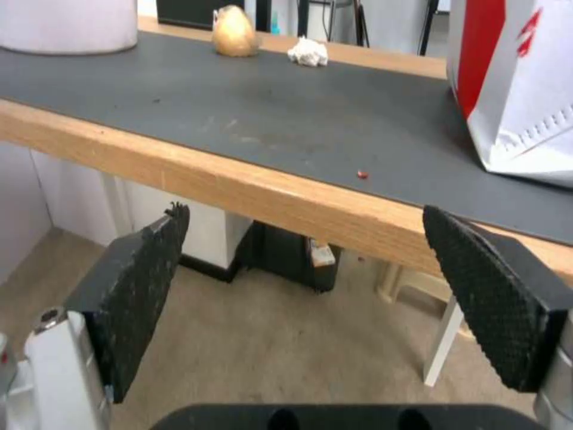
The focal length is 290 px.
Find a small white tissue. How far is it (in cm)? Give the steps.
Location: (309, 52)
Edge pixels: (294, 47), (327, 60)
Apparent size = sqrt((327 - 294)**2 + (60 - 47)**2) = 35 px
Actual size ~ 6.1 cm
Depth = focal length * actual size / apparent size = 290 * 6.1 / 35 = 50.5 cm
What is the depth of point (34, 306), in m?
1.11
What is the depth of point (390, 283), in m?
1.27
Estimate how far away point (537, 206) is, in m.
0.21
